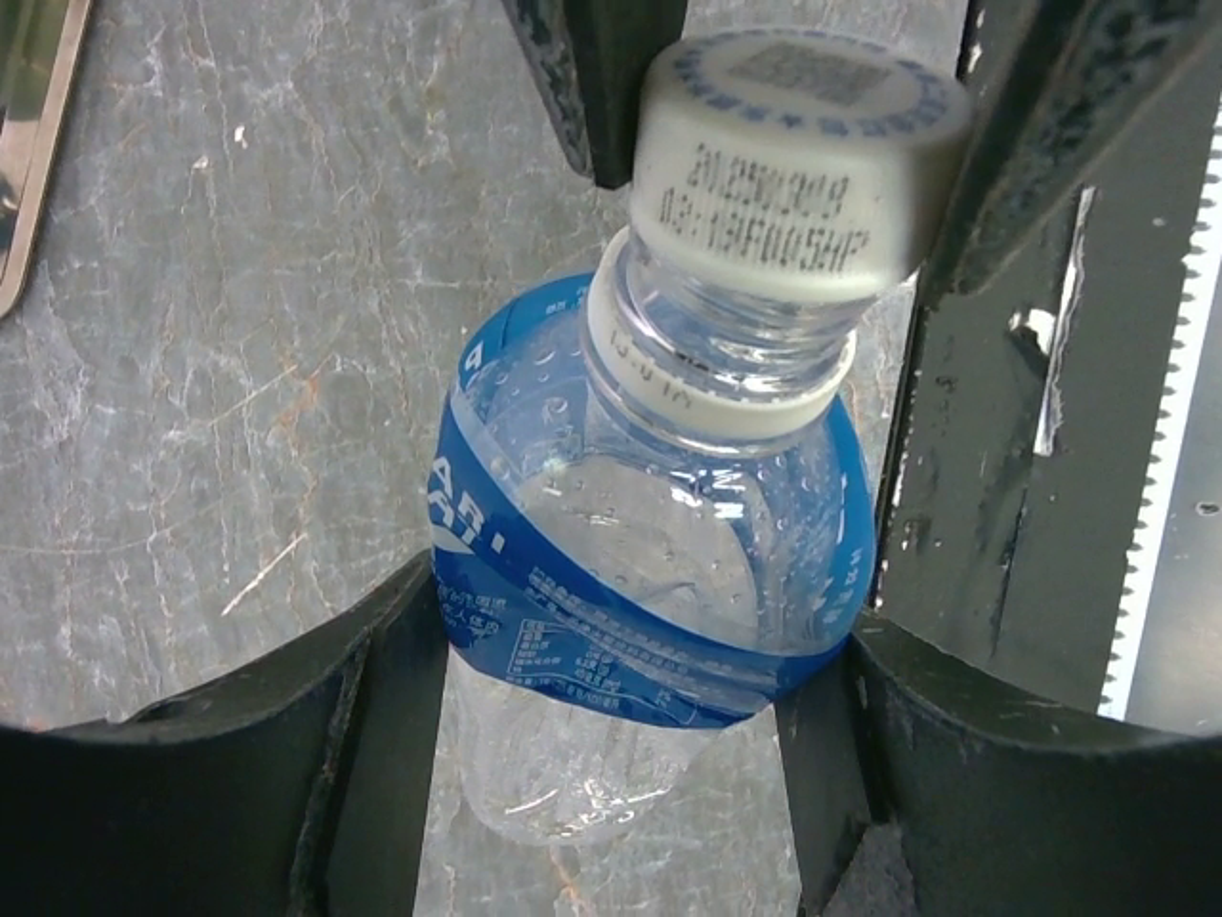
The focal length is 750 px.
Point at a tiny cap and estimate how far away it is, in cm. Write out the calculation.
Location: (799, 151)
Endpoints: (640, 133), (947, 195)
Apparent span = √((947 − 640)² + (195 − 133)²) = 313 px
Physical span ≈ 2.6 cm
Depth = focal length × physical span / apparent span = 750 × 2.6 / 313 = 6.2 cm
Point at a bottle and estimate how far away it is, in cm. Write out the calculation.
Location: (652, 488)
Endpoints: (453, 389), (865, 479)
Apparent span = √((865 − 453)² + (479 − 389)²) = 422 px
Physical span ≈ 6.0 cm
Depth = focal length × physical span / apparent span = 750 × 6.0 / 422 = 10.7 cm
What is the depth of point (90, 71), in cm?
38.9
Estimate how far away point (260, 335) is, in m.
0.392
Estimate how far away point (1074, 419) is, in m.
0.356
